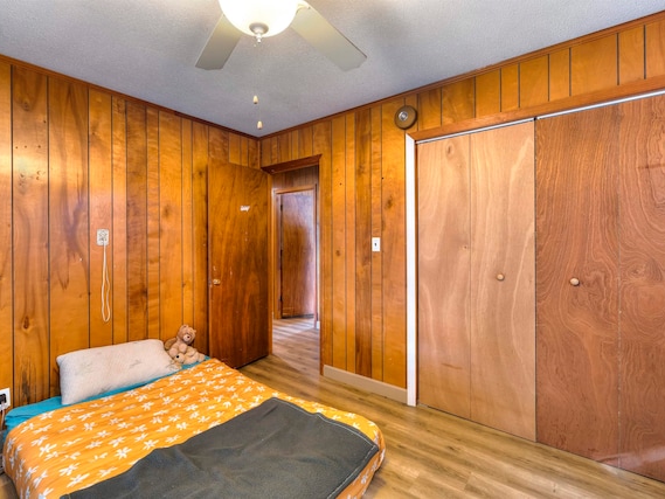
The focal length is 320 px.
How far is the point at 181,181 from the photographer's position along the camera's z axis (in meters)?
2.87

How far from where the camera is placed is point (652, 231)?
5.65 feet

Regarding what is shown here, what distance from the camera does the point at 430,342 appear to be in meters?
2.46

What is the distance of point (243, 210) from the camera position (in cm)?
327

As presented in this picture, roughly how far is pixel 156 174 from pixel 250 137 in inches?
46.4

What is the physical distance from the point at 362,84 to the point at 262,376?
2688 millimetres

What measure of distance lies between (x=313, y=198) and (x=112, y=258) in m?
3.27

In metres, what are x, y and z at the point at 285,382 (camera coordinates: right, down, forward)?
(-0.43, 1.22, 2.92)

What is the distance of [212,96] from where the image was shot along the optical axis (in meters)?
2.52

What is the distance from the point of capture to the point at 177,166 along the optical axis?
2836 mm

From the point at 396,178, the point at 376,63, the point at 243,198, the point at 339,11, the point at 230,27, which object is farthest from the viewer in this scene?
the point at 243,198

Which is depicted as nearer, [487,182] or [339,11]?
[339,11]

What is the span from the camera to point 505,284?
2154 millimetres

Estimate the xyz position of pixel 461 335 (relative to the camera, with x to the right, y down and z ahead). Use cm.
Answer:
(92, 63, 232)

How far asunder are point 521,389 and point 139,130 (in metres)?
3.42

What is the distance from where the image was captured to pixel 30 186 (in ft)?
6.76

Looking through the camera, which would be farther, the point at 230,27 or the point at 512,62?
the point at 512,62

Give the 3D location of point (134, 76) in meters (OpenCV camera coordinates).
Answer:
(-1.38, -1.21, 2.20)

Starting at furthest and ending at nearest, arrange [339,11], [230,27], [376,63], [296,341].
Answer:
[296,341] → [376,63] → [339,11] → [230,27]

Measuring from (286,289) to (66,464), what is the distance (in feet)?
13.7

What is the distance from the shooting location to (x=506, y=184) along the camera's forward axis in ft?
7.03

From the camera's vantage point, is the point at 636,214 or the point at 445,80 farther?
the point at 445,80

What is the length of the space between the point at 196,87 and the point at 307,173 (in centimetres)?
272
